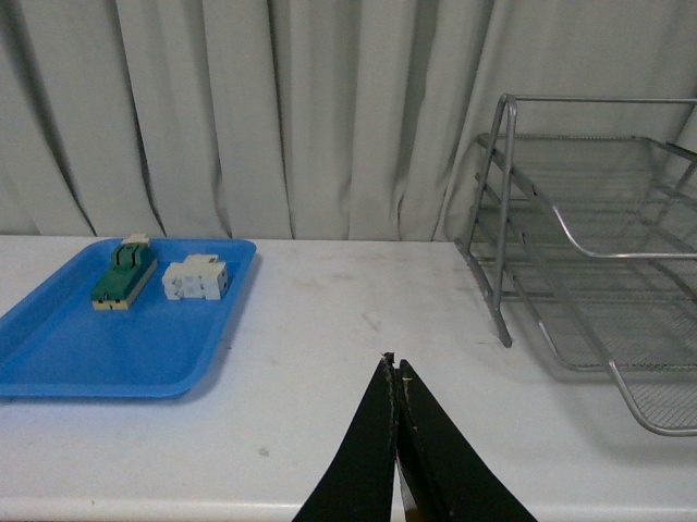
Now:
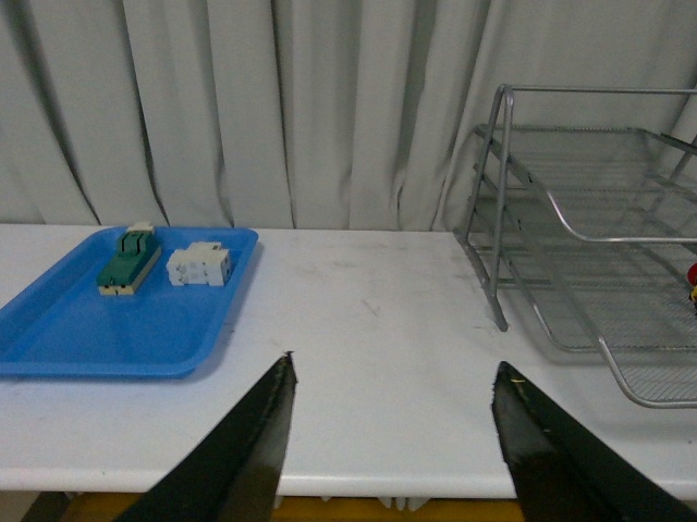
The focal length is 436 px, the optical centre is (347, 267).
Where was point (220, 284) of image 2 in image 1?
[217, 298]
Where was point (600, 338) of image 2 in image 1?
[610, 361]
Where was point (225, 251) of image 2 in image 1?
[222, 264]
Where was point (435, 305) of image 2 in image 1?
[437, 319]
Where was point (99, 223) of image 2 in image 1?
[95, 234]
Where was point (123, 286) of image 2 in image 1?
[117, 301]
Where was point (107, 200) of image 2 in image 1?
[102, 211]
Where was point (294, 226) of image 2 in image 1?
[293, 237]
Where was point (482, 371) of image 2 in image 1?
[487, 390]
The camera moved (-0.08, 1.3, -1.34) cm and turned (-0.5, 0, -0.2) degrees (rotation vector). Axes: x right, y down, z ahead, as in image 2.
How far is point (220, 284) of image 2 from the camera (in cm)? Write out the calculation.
In image 1: (217, 298)
Lens distortion: small
With the camera's turn undone = (217, 298) rotated by (0.5, 0, 0.2) degrees = (217, 294)
Parallax in y = 294 - 284 = 10 px
Pixels from centre = 294 - 267 = 27 px
Depth = (focal length * move down - pixels from centre * move ahead) / parallax = (436 * 1.3 - 27 * (-1.34)) / 10 = (566.8 - (-36.18)) / 10 = 602.98 / 10 = 60.3 cm
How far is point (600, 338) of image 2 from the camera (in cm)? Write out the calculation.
In image 1: (610, 361)
Lens distortion: small
With the camera's turn undone = (610, 361) rotated by (0.5, 0, 0.2) degrees = (609, 358)
Parallax in y = 358 - 338 = 20 px
Pixels from centre = 358 - 267 = 91 px
Depth = (focal length * move down - pixels from centre * move ahead) / parallax = (436 * 1.3 - 91 * (-1.34)) / 20 = (566.8 - (-121.94)) / 20 = 688.74 / 20 = 34.4 cm
